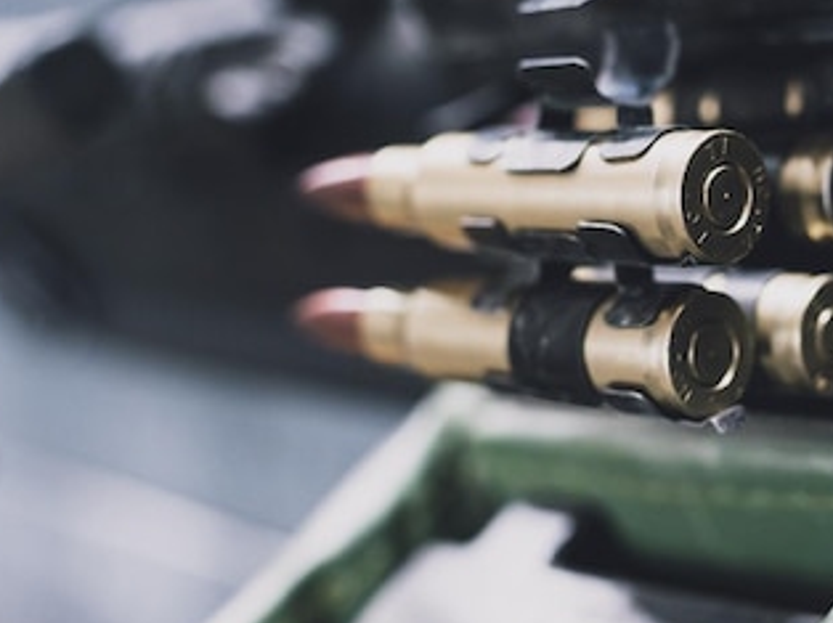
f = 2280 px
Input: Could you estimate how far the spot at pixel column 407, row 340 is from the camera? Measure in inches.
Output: 7.5
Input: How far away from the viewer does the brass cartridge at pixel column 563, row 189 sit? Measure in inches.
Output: 6.6
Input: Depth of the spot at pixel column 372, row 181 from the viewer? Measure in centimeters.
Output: 18.7
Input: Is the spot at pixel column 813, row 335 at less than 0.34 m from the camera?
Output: yes
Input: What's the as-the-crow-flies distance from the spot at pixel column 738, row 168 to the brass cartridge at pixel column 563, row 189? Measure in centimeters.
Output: 1.4
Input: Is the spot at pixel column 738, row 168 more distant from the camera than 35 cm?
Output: no
